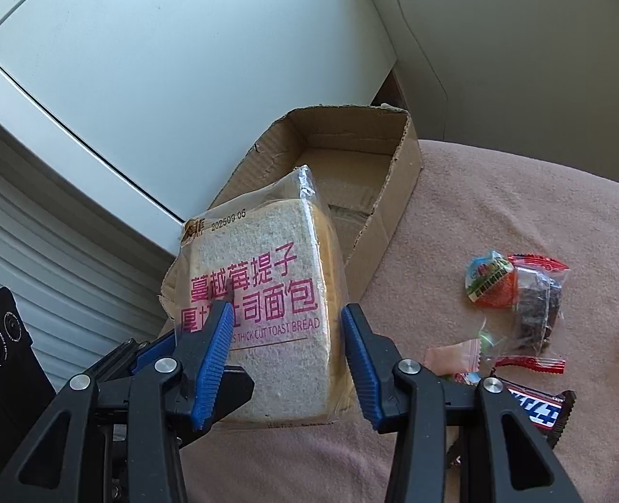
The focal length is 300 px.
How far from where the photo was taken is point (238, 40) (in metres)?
0.303

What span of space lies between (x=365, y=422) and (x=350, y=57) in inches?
22.38

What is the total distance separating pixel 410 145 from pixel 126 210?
28.6cm

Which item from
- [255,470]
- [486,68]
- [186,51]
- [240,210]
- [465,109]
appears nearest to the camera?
[240,210]

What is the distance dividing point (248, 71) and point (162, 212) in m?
0.216

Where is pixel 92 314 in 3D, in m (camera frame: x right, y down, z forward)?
(-0.353, 0.111, 0.380)

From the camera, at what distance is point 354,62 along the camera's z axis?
484mm

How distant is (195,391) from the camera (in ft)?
0.232

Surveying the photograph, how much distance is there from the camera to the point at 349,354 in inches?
4.11

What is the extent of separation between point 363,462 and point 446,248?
0.175 metres

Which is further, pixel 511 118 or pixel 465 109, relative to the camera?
pixel 465 109

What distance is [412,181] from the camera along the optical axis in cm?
25.3

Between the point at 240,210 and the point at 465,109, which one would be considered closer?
the point at 240,210

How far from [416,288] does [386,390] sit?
0.522ft

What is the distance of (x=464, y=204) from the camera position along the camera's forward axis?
0.752 ft

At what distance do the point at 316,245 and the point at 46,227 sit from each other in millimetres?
411

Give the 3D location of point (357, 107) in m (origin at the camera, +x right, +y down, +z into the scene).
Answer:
(0.049, -0.138, 0.258)

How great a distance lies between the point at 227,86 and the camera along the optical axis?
318 millimetres

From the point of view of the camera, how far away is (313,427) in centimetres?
19.9

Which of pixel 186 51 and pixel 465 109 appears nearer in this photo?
pixel 186 51

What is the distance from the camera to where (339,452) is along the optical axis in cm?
17.9

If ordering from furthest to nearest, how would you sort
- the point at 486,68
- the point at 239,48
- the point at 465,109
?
1. the point at 465,109
2. the point at 486,68
3. the point at 239,48

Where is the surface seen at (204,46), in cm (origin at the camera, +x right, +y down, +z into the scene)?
(-12.1, -24.4, 27.3)
